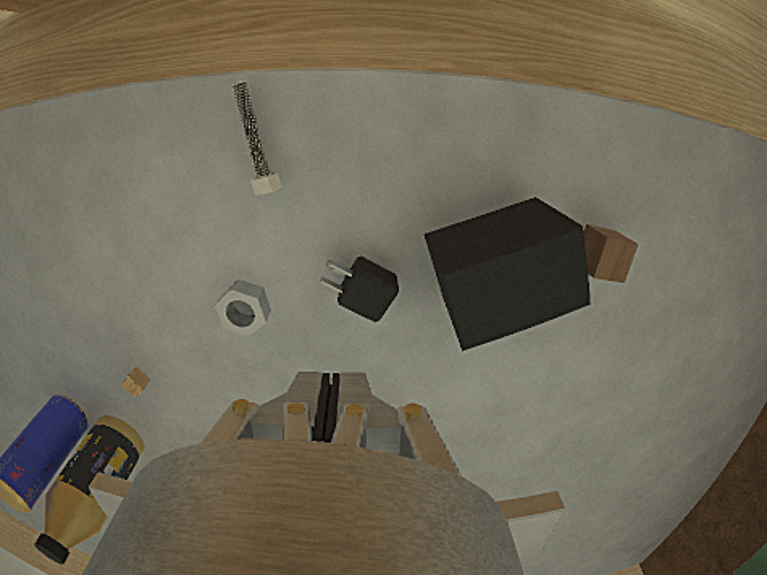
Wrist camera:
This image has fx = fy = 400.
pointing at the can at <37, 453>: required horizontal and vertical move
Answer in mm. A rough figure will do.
left: 290mm, down: 178mm
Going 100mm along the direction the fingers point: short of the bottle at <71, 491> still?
no
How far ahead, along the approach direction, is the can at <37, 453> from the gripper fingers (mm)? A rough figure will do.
74mm
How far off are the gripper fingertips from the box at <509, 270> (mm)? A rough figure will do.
113mm
